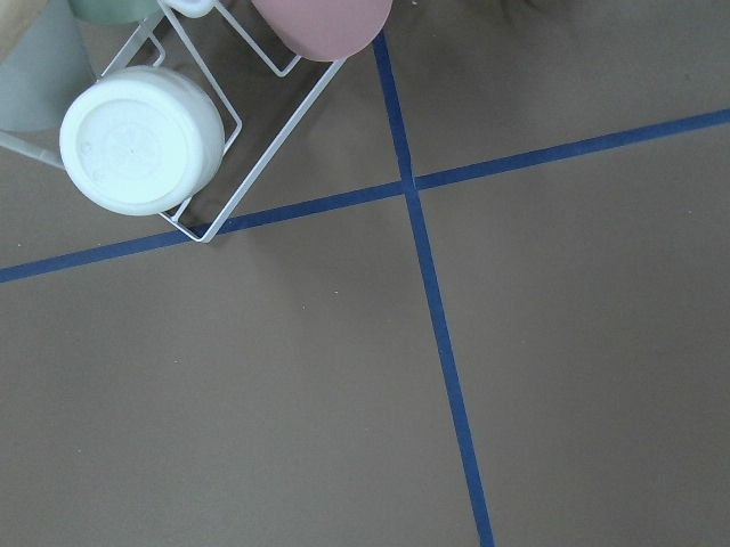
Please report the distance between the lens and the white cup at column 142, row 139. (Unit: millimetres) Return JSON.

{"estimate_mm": 225}

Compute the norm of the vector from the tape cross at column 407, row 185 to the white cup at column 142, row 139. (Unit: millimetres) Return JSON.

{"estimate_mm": 197}

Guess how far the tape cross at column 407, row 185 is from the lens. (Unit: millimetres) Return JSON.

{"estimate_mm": 377}

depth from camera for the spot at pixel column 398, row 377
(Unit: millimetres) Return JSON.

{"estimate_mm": 378}

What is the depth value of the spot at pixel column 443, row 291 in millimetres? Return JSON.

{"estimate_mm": 376}

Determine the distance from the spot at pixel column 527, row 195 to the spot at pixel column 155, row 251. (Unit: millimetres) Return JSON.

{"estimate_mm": 269}

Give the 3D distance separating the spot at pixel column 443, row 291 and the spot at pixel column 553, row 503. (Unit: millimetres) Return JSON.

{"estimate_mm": 168}

